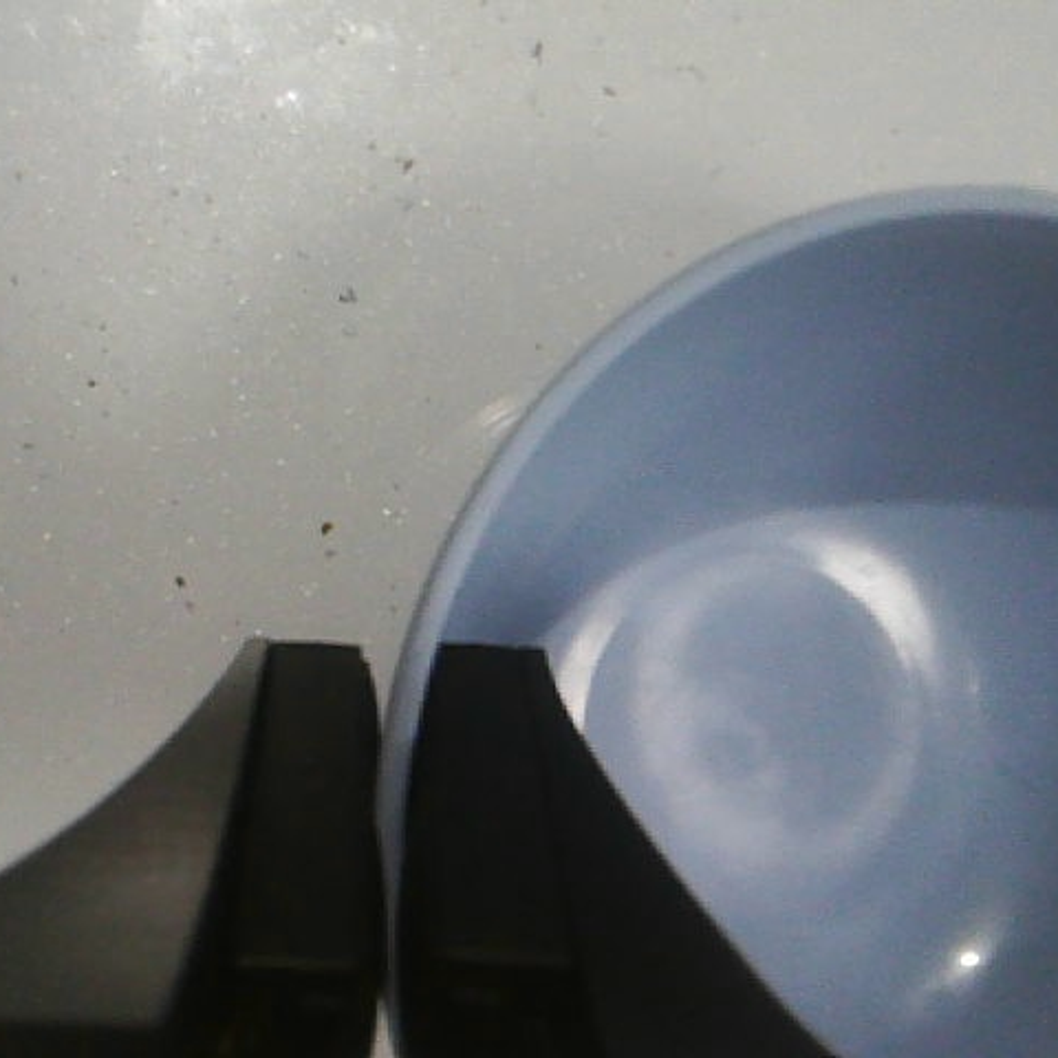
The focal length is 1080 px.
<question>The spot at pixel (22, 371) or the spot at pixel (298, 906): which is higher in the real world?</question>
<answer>The spot at pixel (298, 906).</answer>
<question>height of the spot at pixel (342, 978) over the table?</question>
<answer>Roughly 10.1 cm.</answer>
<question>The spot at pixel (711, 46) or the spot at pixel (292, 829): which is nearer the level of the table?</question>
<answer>The spot at pixel (711, 46).</answer>
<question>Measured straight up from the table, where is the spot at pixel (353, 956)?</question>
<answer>Roughly 10.0 cm.</answer>
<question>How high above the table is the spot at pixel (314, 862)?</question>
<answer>Roughly 9.1 cm.</answer>
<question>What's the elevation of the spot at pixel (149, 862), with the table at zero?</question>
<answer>Roughly 9.6 cm.</answer>
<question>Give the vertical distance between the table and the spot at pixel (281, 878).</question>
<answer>Roughly 9.3 cm.</answer>
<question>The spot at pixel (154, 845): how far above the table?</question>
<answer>Roughly 9.4 cm.</answer>
